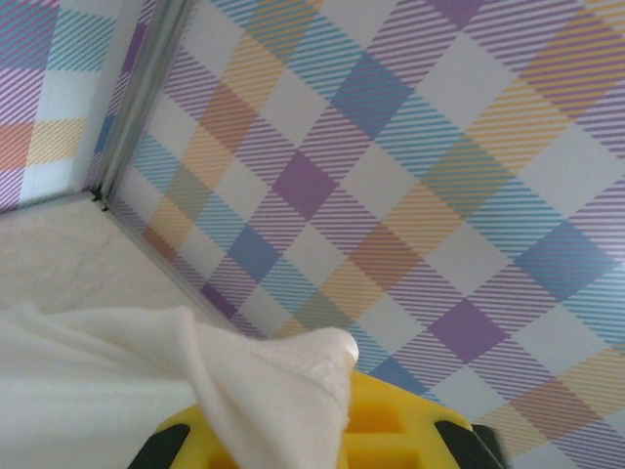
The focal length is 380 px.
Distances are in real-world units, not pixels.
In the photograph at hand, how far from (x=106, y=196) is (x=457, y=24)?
2.315 feet

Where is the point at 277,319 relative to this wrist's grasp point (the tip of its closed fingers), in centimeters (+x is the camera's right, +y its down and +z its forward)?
(-5.7, 12.8, 65.3)

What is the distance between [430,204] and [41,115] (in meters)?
0.592

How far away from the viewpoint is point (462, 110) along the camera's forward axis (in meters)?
0.498

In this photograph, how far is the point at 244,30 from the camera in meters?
0.581

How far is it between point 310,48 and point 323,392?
0.564 meters

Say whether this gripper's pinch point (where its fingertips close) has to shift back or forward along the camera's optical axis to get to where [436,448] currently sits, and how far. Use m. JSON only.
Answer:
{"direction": "back", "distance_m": 0.037}

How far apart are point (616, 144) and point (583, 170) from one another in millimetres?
42

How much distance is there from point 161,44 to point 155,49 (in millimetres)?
13

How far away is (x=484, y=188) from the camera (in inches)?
20.46

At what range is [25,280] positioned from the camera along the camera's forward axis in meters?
0.566

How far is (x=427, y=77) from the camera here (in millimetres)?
502

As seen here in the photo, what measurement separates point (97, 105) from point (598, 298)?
2.670ft

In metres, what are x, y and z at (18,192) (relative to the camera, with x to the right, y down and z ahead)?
(-0.483, -0.072, 0.635)

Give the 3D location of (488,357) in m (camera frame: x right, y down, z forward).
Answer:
(0.286, 0.191, 0.600)

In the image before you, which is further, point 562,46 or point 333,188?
point 333,188

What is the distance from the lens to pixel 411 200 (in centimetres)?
56.6

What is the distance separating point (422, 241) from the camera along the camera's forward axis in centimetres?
58.1

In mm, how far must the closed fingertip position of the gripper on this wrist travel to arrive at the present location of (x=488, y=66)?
502

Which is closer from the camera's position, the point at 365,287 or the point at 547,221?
the point at 547,221

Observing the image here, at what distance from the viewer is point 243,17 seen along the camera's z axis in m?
0.574

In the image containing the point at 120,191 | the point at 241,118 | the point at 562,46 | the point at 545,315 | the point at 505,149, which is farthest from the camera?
the point at 120,191

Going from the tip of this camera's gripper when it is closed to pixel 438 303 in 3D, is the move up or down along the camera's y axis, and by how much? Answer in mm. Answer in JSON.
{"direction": "down", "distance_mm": 71}

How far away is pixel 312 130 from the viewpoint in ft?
1.942

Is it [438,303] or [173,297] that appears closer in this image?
[438,303]

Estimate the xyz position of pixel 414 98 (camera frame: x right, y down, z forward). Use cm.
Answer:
(14.6, -18.6, 51.7)

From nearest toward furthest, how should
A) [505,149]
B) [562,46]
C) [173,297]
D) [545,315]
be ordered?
[562,46]
[505,149]
[545,315]
[173,297]
